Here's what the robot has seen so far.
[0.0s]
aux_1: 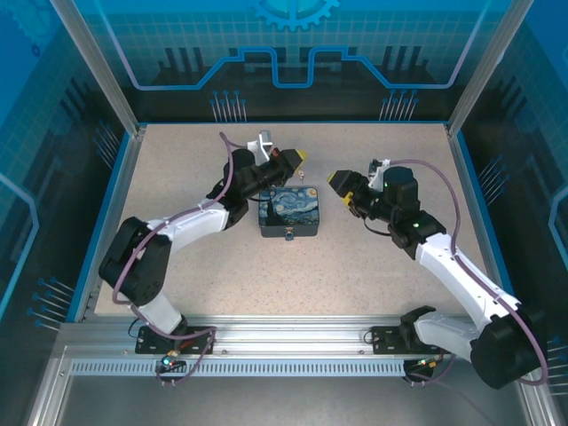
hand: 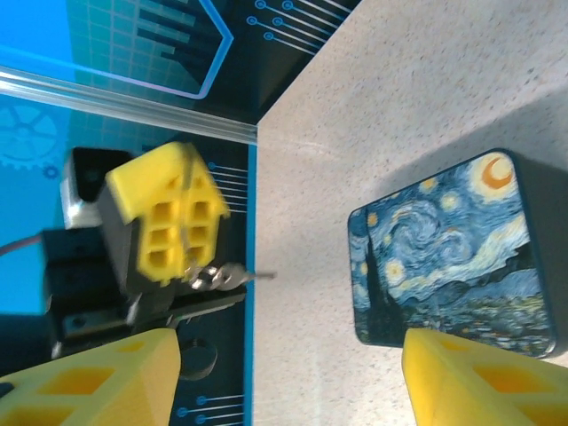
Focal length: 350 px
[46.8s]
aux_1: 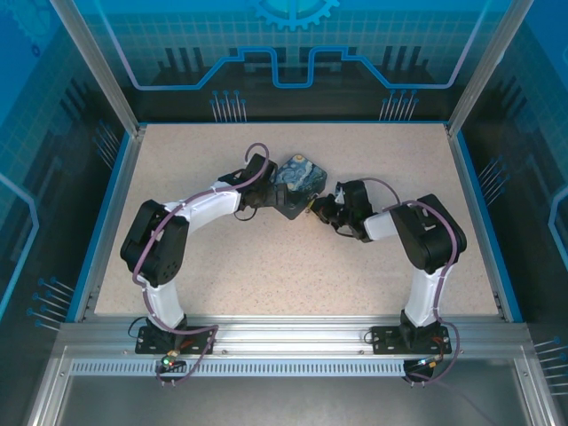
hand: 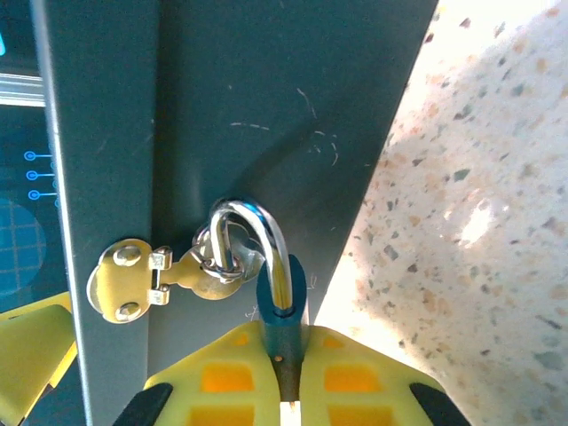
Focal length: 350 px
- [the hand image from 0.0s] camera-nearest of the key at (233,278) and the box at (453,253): key
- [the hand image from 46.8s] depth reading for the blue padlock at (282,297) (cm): 7.1
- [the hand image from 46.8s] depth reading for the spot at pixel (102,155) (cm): 6.1
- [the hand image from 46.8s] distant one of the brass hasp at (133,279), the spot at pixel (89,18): brass hasp at (133,279)
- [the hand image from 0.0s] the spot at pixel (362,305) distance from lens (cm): 32.5
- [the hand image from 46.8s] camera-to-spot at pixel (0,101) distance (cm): 61.6
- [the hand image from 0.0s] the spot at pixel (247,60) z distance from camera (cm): 67.2
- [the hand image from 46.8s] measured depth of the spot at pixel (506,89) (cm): 6.6
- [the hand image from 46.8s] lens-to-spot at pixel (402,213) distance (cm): 9.0
